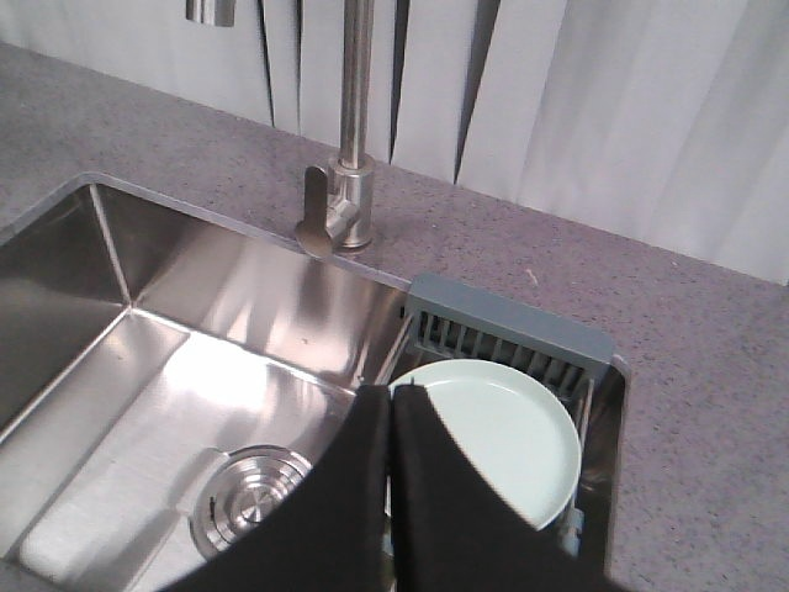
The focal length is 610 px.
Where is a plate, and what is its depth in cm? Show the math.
Position in the image: (506, 419)
Endpoints: (443, 362), (573, 491)
Size in the image = sqrt((573 - 443)^2 + (491 - 362)^2) = 183 px
True size: about 16.2 cm
Distance from the camera = focal length * true size / size in the image = 610 * 16.2 / 183 = 54.0 cm
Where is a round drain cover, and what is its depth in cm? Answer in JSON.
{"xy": [259, 475], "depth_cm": 65.2}
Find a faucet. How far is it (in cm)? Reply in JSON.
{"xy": [338, 190], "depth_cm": 57.0}
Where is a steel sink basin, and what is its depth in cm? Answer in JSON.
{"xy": [174, 339], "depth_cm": 76.0}
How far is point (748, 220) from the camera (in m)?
0.615
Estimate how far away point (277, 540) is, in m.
0.066
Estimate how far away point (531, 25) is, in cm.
55.9
